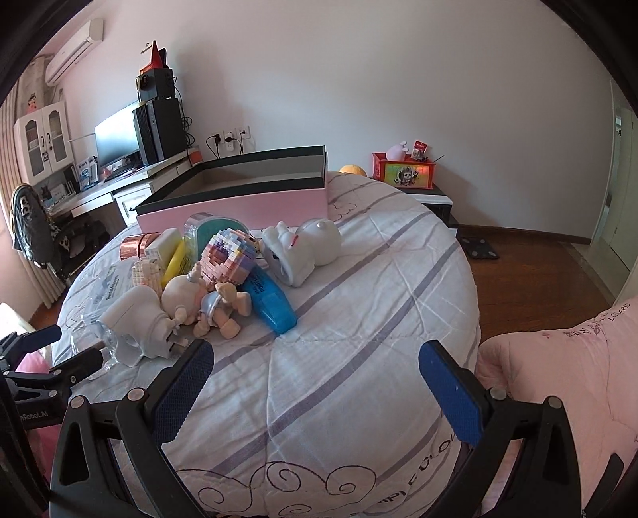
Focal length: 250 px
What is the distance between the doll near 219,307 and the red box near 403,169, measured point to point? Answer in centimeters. It's about 128.6 cm.
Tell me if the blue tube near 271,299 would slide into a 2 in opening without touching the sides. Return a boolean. True
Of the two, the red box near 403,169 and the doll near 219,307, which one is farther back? I think the red box.
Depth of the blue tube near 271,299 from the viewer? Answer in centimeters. The depth is 17.9 cm.
